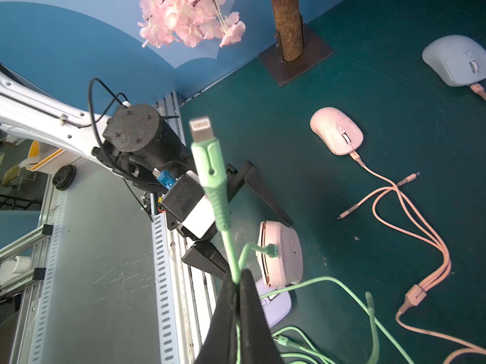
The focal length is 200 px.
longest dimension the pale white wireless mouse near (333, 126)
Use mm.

101 millimetres.

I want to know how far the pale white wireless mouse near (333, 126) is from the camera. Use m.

0.384 metres.

